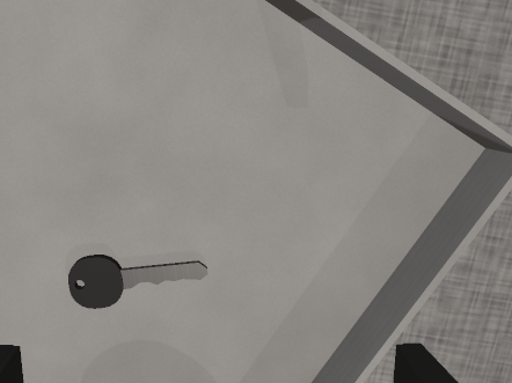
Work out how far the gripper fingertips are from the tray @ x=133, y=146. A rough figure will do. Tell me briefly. About 8 centimetres.
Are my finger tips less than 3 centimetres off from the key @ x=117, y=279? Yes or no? No.
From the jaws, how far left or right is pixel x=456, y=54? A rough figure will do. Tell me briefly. 9 centimetres to the right, roughly.
